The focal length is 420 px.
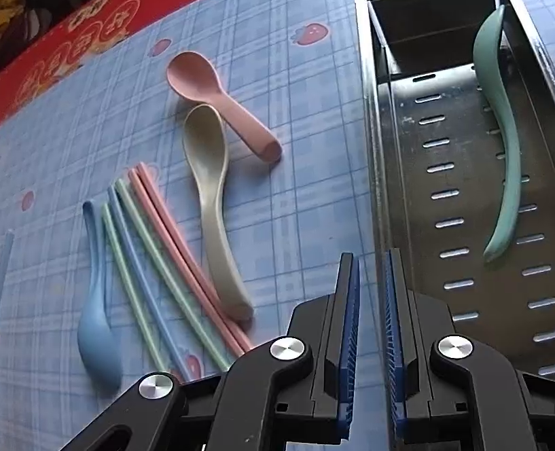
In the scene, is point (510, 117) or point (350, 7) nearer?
point (510, 117)

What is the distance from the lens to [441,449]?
0.16 m

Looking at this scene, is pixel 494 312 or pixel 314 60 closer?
pixel 494 312

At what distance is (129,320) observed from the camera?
274mm

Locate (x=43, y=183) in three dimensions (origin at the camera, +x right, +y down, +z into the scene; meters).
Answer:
(-0.258, -0.035, 0.407)

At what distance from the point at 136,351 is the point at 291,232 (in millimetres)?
134

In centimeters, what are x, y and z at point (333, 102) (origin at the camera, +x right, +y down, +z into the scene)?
(3.5, -7.8, 25.8)

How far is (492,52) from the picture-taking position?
18.2 cm

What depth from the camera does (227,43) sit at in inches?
13.38

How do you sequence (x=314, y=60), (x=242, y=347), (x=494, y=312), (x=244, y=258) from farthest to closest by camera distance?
1. (x=314, y=60)
2. (x=244, y=258)
3. (x=242, y=347)
4. (x=494, y=312)

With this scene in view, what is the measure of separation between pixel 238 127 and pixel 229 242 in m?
0.07

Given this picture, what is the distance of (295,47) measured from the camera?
0.30 m

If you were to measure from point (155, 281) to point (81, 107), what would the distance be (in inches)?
10.54

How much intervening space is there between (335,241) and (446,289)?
65 millimetres

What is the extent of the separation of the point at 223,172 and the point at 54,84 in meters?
0.41

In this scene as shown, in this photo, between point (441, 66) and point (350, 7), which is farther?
point (350, 7)

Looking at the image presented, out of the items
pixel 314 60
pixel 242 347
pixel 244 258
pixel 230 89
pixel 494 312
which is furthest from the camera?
pixel 230 89

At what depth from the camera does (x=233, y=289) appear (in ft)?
0.73

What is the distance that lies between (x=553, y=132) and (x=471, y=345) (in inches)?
5.47

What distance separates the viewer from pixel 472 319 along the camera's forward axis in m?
0.17

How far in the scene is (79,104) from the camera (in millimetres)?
436

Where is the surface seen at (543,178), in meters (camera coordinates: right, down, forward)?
(0.130, -0.021, 0.177)

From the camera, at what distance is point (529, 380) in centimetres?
6.9
